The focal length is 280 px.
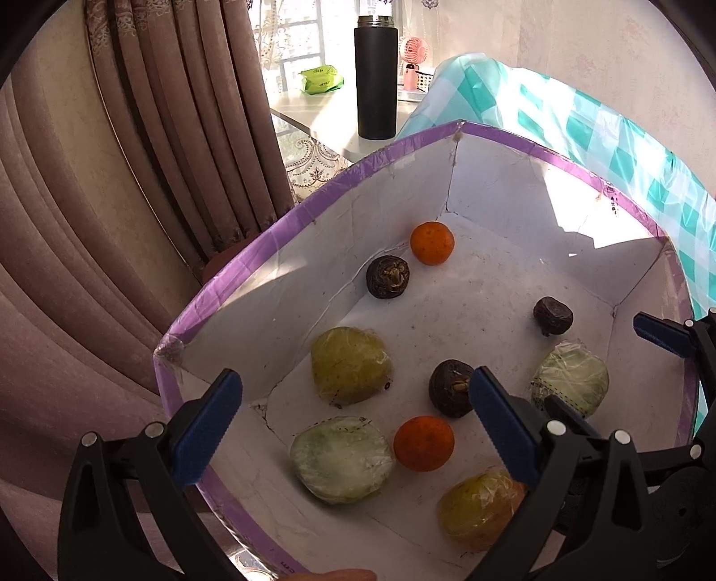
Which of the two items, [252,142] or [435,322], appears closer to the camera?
[435,322]

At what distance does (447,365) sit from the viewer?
0.597ft

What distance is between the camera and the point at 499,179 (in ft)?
0.763

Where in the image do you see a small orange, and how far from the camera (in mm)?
[424,444], 140 mm

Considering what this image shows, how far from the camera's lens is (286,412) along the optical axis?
0.187 meters

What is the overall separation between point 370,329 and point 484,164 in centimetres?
19.4

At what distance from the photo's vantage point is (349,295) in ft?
0.749

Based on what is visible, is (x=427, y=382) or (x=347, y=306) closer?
(x=427, y=382)

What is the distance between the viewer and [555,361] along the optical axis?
16.0 centimetres

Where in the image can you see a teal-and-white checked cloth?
[627, 152]

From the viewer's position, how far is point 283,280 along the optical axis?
0.513 ft

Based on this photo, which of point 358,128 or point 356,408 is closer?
point 356,408

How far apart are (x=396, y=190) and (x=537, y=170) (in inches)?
5.63

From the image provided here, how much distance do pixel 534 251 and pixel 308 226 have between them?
0.242 m

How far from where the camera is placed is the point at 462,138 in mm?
220

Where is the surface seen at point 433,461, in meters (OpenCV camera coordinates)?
(0.045, 0.099, 0.137)

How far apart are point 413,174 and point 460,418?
194mm

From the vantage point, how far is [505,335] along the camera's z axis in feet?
0.686

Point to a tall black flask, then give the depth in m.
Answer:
[375, 83], 0.321 m

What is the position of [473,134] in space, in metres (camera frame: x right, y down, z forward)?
(0.109, -0.151, 0.212)

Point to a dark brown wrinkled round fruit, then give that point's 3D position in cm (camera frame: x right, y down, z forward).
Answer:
[451,388], at (6.2, 6.3, 16.8)
